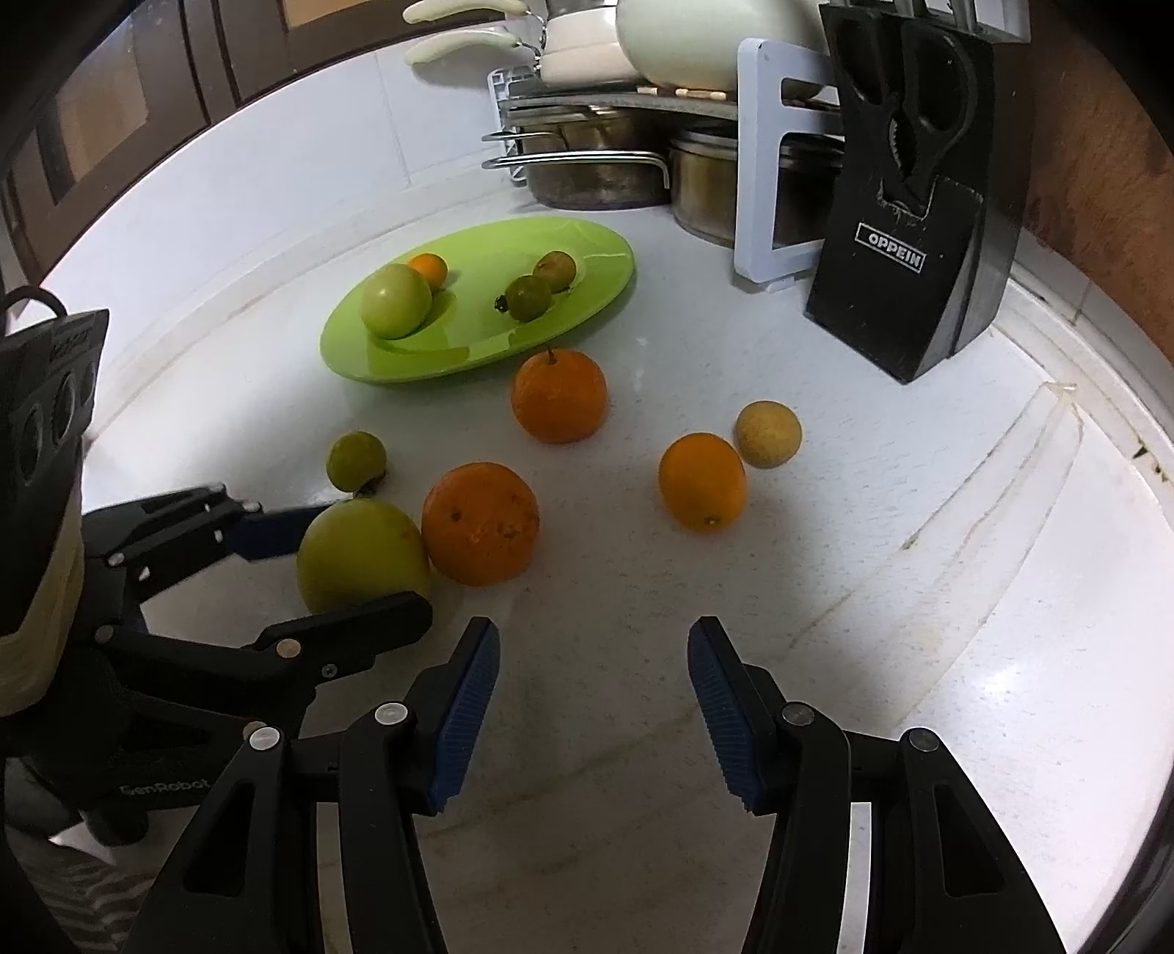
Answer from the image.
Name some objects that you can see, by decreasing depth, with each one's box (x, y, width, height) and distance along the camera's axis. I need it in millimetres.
1. stainless steel pot: [483, 106, 188, 105]; 305 mm
2. orange fruit: [406, 252, 42, 41]; 279 mm
3. green plate: [320, 216, 314, 168]; 259 mm
4. stainless steel pot: [671, 125, 172, 122]; 257 mm
5. small green fruit: [495, 275, 58, 47]; 237 mm
6. small green fruit: [326, 431, 62, 62]; 182 mm
7. orange fruit: [511, 349, 97, 95]; 177 mm
8. orange fruit: [658, 433, 89, 100]; 150 mm
9. orange fruit: [421, 462, 118, 124]; 140 mm

